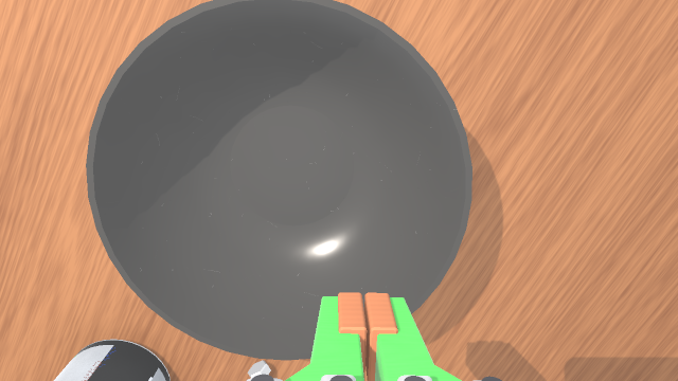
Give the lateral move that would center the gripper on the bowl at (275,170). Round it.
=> 4 cm to the left, approximately.
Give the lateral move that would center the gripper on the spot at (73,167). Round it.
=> 16 cm to the left, approximately.
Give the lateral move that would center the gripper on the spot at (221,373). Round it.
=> 8 cm to the left, approximately.
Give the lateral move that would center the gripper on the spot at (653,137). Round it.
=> 17 cm to the right, approximately.
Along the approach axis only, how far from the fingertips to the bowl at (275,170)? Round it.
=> That'd be 13 cm.
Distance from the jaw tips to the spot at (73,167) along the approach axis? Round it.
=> It's 14 cm.
